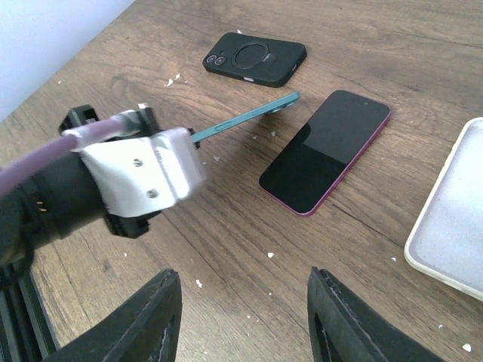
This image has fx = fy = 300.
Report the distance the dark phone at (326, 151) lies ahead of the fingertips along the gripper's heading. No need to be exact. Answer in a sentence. For the fingertips to be even with the dark phone at (326, 151), the arm must advance 22 cm.
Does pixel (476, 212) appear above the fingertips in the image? Yes.
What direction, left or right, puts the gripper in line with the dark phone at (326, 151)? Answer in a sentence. From the hand's current position, the dark phone at (326, 151) is to the right.
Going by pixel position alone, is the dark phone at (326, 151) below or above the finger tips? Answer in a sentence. The dark phone at (326, 151) appears above the finger tips in the frame.
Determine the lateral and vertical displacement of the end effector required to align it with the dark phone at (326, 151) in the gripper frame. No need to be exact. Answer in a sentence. To line the gripper up with the dark phone at (326, 151) in its own frame, it should move 8 cm right and 3 cm down.
